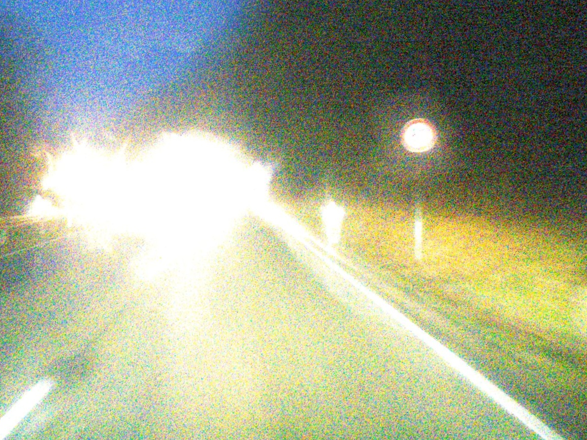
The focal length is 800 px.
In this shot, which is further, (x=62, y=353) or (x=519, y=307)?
(x=519, y=307)

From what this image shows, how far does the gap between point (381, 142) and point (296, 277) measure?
3.02 m

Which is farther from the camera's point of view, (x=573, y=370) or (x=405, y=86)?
(x=405, y=86)

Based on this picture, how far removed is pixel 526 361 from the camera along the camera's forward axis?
6.81 metres

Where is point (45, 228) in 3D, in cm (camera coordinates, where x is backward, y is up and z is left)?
(-2420, -25, 764)

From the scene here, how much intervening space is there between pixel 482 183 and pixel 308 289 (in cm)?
726

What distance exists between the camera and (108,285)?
12250 millimetres

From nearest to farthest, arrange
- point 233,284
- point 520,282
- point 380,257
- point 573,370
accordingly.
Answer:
point 573,370, point 520,282, point 233,284, point 380,257

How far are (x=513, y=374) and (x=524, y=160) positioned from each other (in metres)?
11.5

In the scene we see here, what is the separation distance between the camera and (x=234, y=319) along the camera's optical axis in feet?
30.1

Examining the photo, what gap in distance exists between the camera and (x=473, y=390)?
635 cm

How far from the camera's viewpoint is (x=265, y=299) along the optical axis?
10713 mm

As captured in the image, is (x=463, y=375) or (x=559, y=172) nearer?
(x=463, y=375)

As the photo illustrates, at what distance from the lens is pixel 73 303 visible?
10.3m

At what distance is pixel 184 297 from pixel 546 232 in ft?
17.4

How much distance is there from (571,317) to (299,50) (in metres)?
37.1

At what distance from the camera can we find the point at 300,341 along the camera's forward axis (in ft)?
25.9

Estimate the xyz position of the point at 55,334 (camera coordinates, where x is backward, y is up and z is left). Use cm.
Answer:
(-814, -113, 245)

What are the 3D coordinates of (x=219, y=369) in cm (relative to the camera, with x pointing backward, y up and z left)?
(-671, -120, 62)

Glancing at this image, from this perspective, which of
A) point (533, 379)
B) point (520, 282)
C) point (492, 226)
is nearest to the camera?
point (533, 379)

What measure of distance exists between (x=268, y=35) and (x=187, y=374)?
41.8 metres

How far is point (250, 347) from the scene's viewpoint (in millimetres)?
7560

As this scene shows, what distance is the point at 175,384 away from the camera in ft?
21.4
